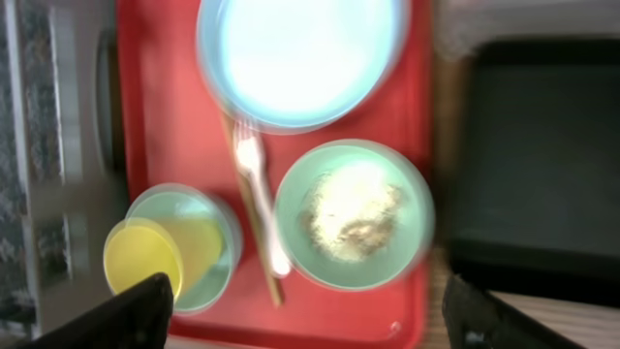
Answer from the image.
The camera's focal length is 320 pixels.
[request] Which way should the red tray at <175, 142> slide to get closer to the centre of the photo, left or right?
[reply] Right
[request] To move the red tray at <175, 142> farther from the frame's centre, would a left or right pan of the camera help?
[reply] Right
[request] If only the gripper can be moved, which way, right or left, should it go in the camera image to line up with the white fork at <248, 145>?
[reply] Left
